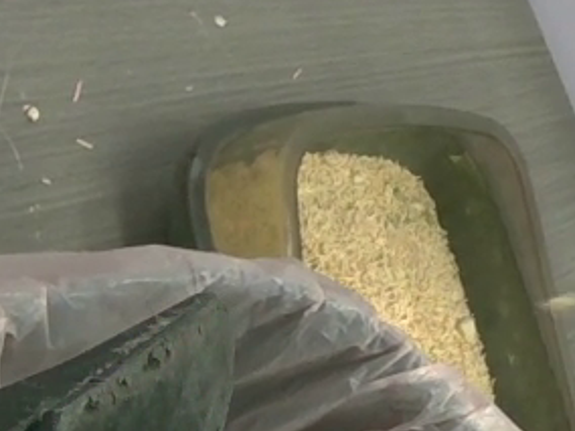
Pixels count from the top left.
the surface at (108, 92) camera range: 55.2 centimeters
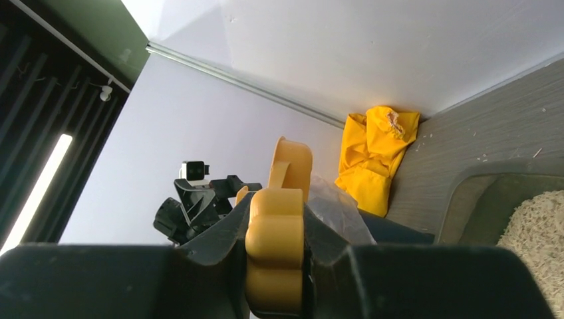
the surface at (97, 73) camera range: 240.4 centimeters
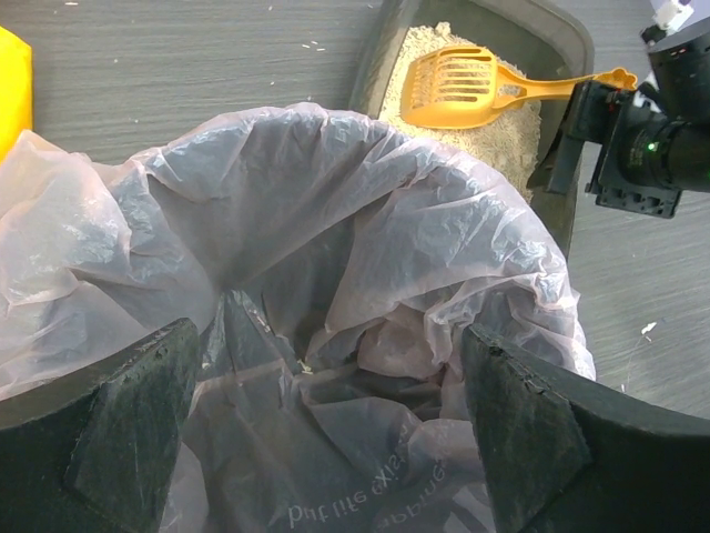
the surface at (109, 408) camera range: 8.8 centimeters
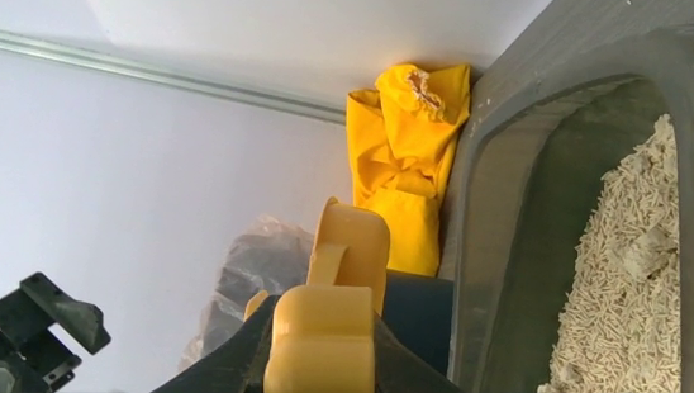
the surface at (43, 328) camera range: 49.0 centimeters
